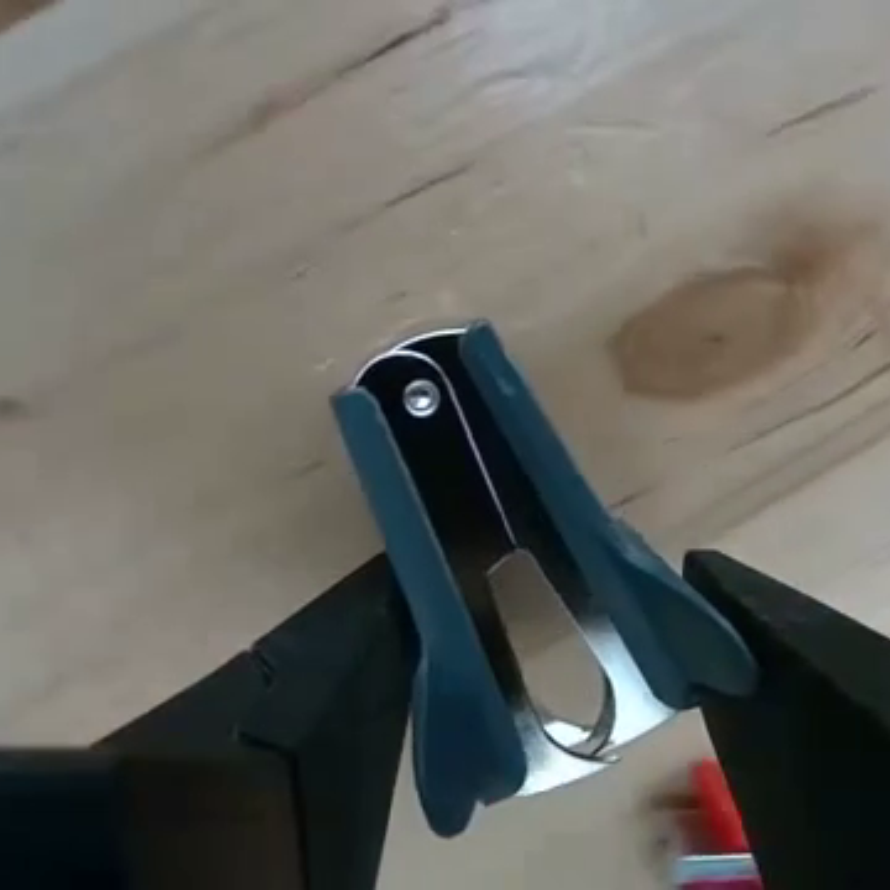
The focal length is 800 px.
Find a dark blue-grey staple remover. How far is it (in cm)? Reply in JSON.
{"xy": [478, 493], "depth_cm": 8.7}
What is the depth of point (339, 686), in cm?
7.1
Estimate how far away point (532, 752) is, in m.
0.085
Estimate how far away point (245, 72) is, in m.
0.077
